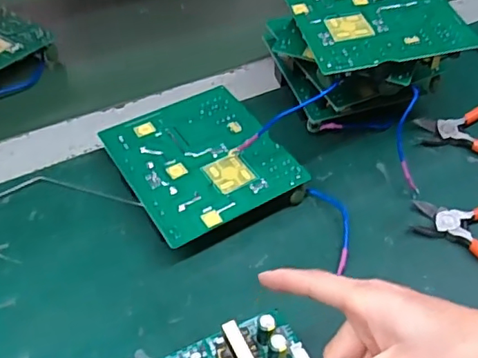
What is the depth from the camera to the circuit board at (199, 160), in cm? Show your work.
Opposite edges: (98, 133), (309, 180)
Real span across the line of sight ≈ 16.9 cm
Span in pixels = √((309 − 98)² + (180 − 133)²) = 216 px
Focal length ≈ 540 px
Distance from the camera = focal length × real span ÷ span in pixels = 540 × 16.9 ÷ 216 = 42.2 cm
